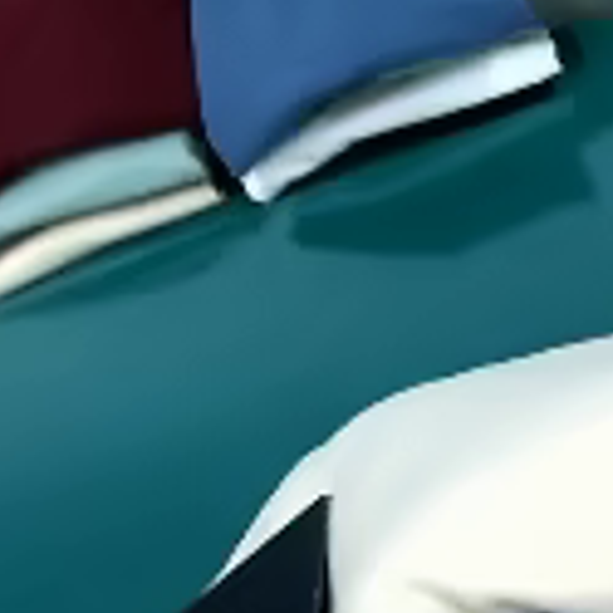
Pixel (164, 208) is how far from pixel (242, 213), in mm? 45
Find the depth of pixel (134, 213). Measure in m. 0.624
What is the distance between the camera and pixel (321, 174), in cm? 60.6
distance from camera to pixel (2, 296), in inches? 25.4
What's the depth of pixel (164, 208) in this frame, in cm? 62.1
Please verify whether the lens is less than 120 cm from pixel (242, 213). Yes
